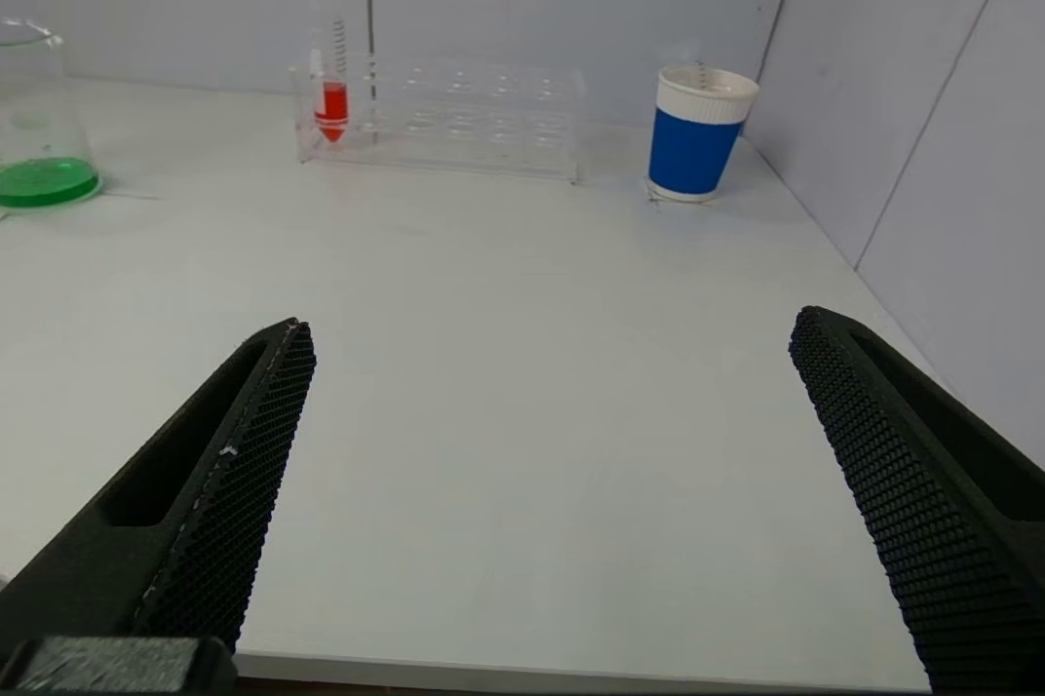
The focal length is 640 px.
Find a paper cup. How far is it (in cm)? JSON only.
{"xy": [705, 98], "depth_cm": 46.6}
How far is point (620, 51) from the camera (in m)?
0.64
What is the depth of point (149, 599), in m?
0.07
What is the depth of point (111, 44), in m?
0.65
